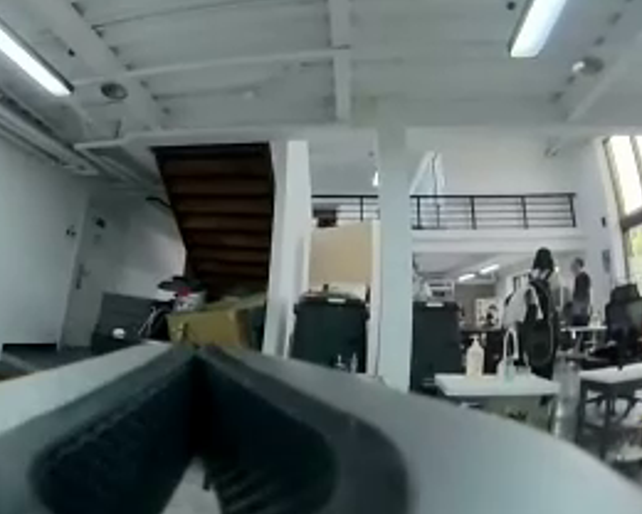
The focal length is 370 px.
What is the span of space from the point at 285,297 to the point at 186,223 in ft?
5.81

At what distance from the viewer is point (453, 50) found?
7.622ft

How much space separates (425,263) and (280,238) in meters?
5.97

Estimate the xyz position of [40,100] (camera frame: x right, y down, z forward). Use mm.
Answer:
(-2575, -1399, 2602)

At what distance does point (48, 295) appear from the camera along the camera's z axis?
11.806ft

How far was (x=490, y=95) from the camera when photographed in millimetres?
2881

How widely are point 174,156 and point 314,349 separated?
7.631 ft

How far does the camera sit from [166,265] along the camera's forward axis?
480.0 centimetres

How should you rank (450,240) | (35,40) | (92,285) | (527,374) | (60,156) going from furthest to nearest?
(450,240) > (92,285) > (60,156) > (527,374) > (35,40)

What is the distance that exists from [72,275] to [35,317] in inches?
28.91

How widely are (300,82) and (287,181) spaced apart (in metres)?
0.90

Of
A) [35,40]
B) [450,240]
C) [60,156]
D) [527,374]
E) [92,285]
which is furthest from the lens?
[450,240]

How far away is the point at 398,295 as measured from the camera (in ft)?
8.99

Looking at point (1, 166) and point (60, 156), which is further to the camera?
point (60, 156)

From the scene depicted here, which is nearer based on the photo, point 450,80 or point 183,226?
point 450,80

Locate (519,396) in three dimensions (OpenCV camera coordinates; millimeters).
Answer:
(1221, 864, 2317)

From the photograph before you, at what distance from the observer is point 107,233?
4373mm

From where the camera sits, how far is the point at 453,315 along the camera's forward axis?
2.99 meters

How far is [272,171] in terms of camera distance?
12.062ft

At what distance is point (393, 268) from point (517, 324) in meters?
1.43

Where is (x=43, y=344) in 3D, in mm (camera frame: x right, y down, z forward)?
(-3076, 1190, 3592)

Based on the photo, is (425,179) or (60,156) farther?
(425,179)

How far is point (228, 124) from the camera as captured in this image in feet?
9.78
